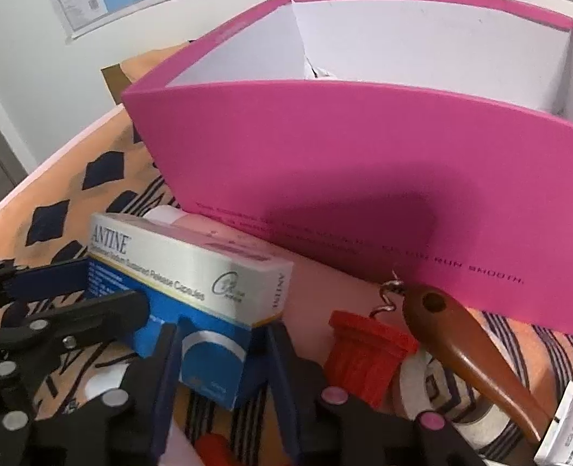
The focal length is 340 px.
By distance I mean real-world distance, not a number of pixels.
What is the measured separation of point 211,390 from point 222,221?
0.314ft

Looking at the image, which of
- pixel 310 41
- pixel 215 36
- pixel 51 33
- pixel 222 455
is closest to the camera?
pixel 222 455

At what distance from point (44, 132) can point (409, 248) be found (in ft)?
3.71

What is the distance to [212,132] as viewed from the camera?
0.440 feet

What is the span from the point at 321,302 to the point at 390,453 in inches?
3.26

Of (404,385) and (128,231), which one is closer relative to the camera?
(404,385)

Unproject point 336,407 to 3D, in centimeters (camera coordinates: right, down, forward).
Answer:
(1.4, 4.2, 7.4)

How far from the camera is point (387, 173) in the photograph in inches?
4.43

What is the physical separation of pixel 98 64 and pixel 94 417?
0.69 meters

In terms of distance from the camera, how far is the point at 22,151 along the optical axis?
0.99 meters

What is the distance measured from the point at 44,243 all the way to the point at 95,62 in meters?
0.49

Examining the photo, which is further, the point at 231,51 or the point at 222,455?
the point at 231,51

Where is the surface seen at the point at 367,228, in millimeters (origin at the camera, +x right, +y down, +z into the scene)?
(34, -2, 139)

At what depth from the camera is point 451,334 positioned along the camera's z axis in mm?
111

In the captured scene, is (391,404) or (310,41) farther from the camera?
(310,41)

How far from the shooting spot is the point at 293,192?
0.464 feet

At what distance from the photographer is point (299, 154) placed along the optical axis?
4.88 inches

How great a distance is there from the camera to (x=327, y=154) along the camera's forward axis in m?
0.12

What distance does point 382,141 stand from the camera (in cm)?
10.4

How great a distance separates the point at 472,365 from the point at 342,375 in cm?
5.3

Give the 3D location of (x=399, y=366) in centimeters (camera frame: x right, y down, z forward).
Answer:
(4.6, 5.0, 11.8)

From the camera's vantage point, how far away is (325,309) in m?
0.14

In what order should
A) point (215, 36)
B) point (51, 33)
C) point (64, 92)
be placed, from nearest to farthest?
1. point (215, 36)
2. point (51, 33)
3. point (64, 92)
